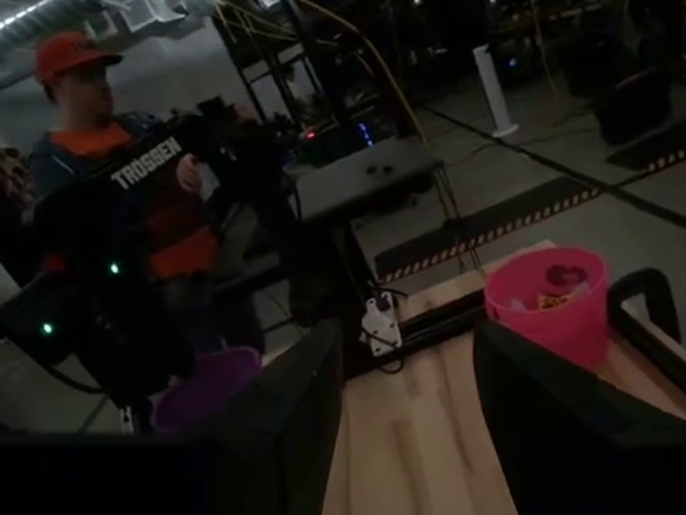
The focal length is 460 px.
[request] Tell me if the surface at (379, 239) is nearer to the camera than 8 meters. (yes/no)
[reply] Yes.
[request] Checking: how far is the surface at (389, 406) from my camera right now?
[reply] It's 0.66 meters away.
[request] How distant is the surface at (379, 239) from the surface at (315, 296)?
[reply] Looks like 2.92 meters.
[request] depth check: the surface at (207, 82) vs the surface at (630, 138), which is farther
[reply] Farther: the surface at (207, 82)
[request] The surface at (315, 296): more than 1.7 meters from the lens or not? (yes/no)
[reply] No.
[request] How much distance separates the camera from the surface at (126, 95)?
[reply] 5.11 meters from the camera.
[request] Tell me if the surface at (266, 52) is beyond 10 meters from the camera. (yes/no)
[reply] No.
